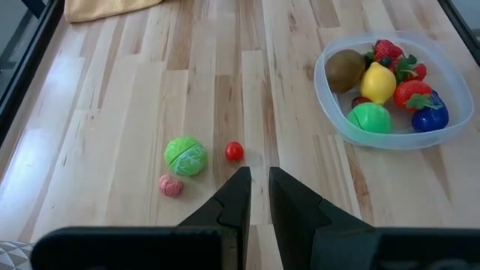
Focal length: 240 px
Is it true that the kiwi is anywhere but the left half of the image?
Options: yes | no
yes

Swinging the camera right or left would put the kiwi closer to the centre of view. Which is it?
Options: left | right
right

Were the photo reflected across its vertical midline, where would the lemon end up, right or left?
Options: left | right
left

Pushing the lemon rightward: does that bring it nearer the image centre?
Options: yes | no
no

